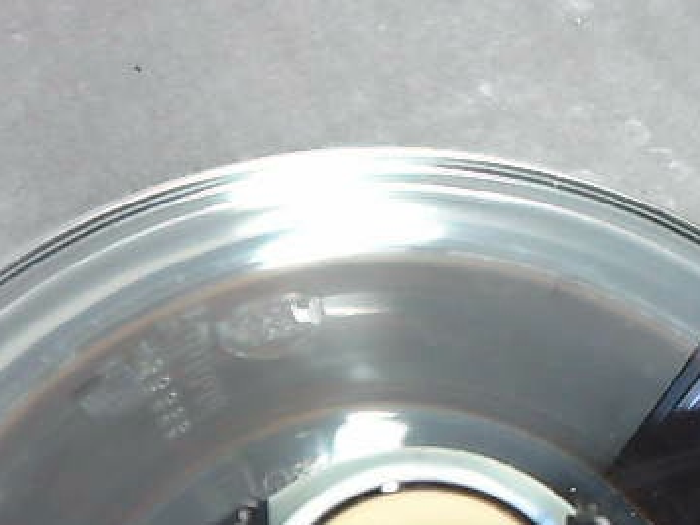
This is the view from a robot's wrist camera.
### Estimate the extra distance from the camera to the spot at 238,54 compared with the spot at 227,392. Report lengths in cm. Roughly is fine.
22 cm.

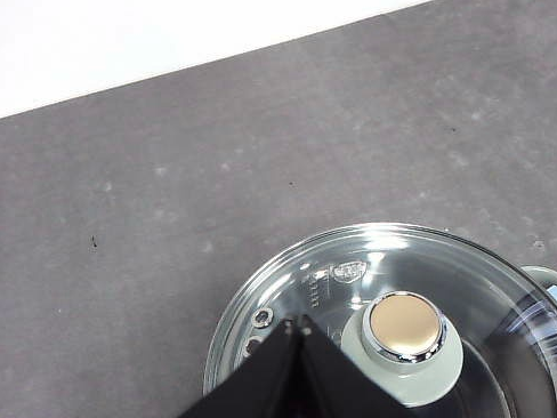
### Estimate the extra distance from the camera to the lid seen at 494,330 compared with the knob seen at 405,332. Report lengths in cm. Roughly is fine.
10 cm.

